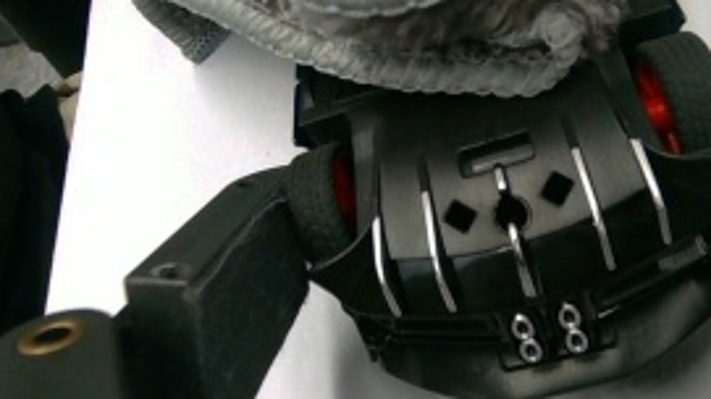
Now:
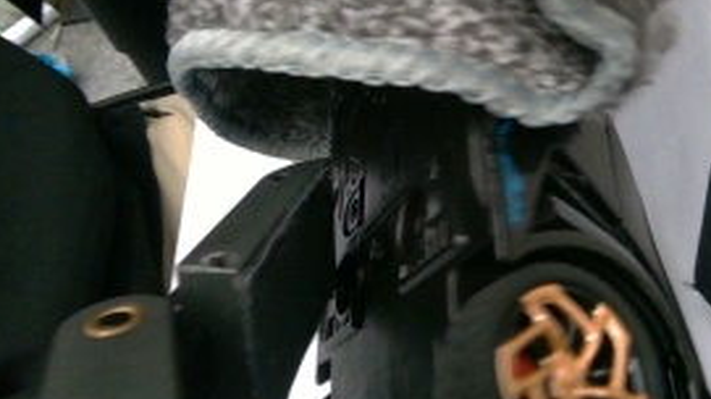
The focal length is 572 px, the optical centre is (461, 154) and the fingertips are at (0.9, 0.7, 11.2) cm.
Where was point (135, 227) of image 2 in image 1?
[43, 195]
